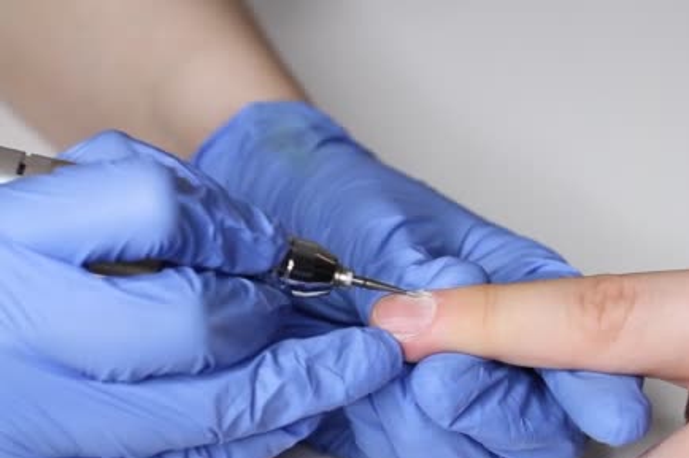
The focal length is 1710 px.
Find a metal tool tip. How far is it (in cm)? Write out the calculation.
Location: (378, 286)
Endpoints: (353, 279), (413, 292)
Size in the image = sqrt((413 - 353)^2 + (292 - 279)^2) = 61 px
Physical size ≈ 1.2 cm
Depth = focal length * physical size / size in the image = 1710 * 1.2 / 61 = 33.6 cm
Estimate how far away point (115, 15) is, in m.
0.430
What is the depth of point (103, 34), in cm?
43.1
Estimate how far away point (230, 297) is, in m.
0.323
